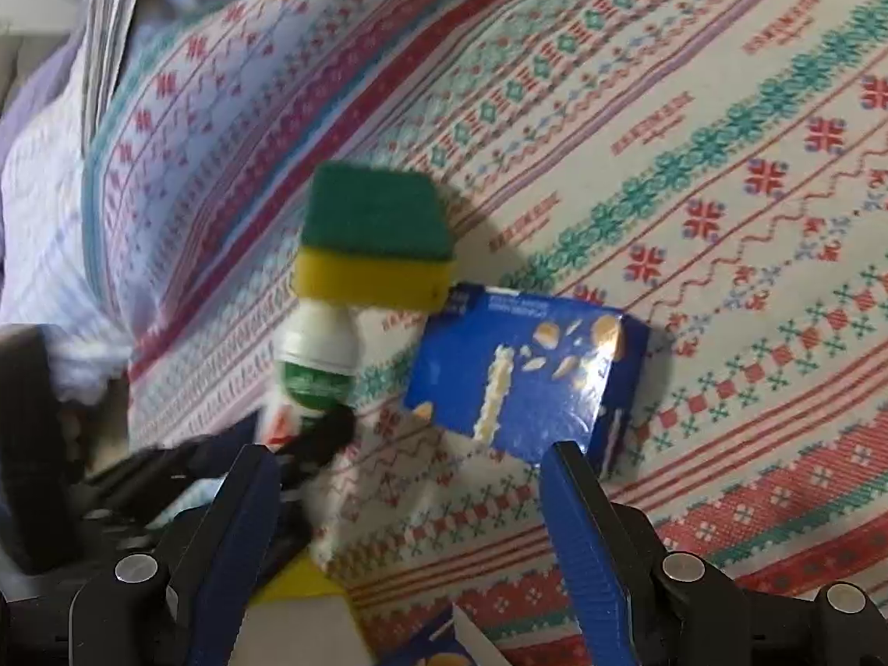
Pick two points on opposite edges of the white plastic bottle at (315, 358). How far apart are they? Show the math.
Actual size: about 5.8 cm
Opposite edges: (300, 431), (327, 302)
Size in pixels = sqrt((327 - 300)^2 + (431 - 302)^2) = 132 px
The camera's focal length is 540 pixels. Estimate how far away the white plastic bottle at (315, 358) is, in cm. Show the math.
Depth = focal length * actual size / size in pixels = 540 * 5.8 / 132 = 23.7 cm
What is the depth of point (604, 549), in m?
0.07
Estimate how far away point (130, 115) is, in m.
0.29
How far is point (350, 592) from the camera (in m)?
0.27
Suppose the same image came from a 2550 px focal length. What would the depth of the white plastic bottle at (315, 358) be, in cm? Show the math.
Depth = focal length * actual size / size in pixels = 2550 * 5.8 / 132 = 112.0 cm
